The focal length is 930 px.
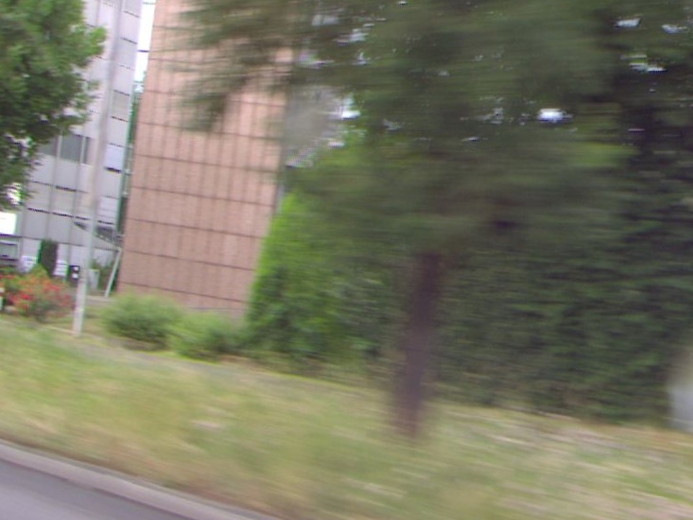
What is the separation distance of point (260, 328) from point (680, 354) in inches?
353

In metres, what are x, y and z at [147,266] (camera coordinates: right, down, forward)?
(-7.41, 0.30, 39.16)

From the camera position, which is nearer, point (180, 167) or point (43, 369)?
point (43, 369)

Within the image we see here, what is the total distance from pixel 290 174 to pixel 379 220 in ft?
2.26

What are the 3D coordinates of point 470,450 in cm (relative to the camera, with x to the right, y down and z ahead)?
(90, 135, 680)

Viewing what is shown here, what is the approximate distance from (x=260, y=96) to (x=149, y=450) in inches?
112

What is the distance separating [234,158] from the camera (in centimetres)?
3788

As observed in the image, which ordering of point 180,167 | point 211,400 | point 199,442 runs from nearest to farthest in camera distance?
point 199,442
point 211,400
point 180,167

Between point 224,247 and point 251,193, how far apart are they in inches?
87.7

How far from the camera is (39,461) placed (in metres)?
8.24

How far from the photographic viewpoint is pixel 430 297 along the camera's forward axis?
7.58m

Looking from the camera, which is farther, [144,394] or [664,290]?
[664,290]

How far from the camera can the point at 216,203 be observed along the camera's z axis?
38.1m

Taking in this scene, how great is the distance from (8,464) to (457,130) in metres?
4.63

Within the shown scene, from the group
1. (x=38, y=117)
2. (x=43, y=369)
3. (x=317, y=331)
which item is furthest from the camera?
(x=38, y=117)

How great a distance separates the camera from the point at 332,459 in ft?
24.0

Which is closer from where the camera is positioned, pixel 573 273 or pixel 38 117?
pixel 573 273

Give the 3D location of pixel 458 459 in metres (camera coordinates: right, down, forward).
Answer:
(0.75, 1.31, 6.34)

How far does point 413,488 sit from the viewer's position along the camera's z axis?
6379mm

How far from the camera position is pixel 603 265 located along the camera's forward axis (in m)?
12.6

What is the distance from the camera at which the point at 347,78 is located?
21.1ft

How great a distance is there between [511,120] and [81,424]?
4.72m

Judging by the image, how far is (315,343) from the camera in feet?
56.6
